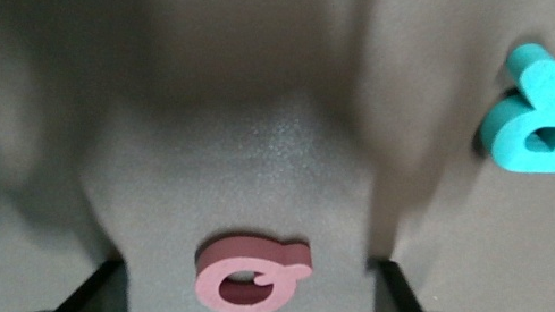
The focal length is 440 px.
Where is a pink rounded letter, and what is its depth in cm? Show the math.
Location: (278, 266)
Endpoints: (196, 276), (308, 276)
Span in pixels = 308 − 196 = 112 px
Real span ≈ 3.5 cm
Depth = focal length × real span / span in pixels = 440 × 3.5 / 112 = 13.8 cm
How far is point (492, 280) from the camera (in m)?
0.158
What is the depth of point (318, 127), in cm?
11.4
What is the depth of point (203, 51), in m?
0.100
